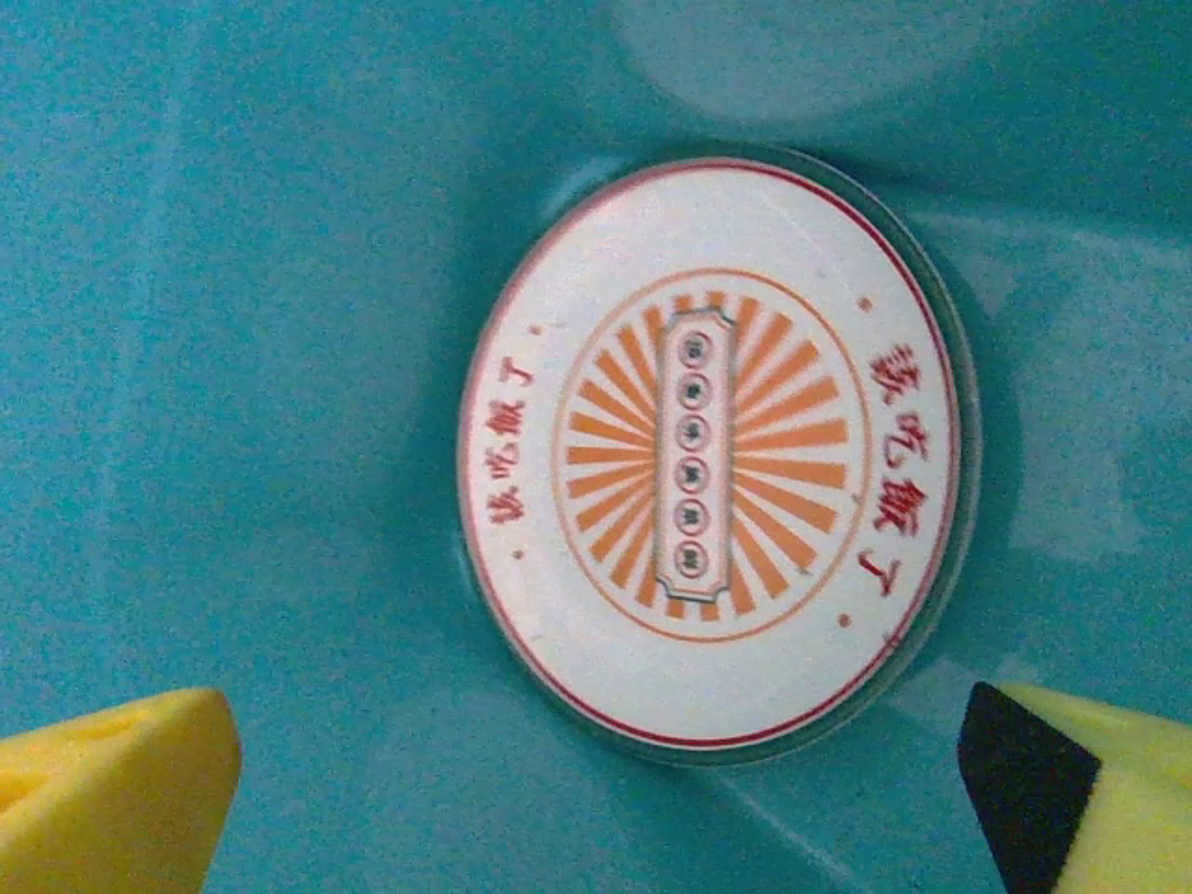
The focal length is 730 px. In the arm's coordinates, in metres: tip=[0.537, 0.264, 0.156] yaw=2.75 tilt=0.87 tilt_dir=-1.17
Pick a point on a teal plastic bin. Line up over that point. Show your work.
Teal plastic bin: at (274, 205)
Going straight down, the gripper lands at: (895, 627)
Offset right in the picture: about -0.142 m
Offset up in the picture: about 0.121 m
Picture right, in the arm's axes = (cos(yaw), sin(yaw)) = (cos(2.75), sin(2.75)) = (-0.924, 0.382)
Picture up, in the arm's axes = (-sin(yaw), cos(yaw)) = (-0.382, -0.924)
Move = offset right * picture right + offset up * picture up = -0.142 * (-0.924, 0.382) + 0.121 * (-0.382, -0.924) = (0.085, -0.166) m
New position = tip + move = (0.537, 0.264) + (0.085, -0.166) = (0.622, 0.098) m
Distance to move = sqrt(0.085^2 + (-0.166)^2) = 0.186 m
Lined up to begin with (within 0.02 m)? 0.186 >= 0.02, so no
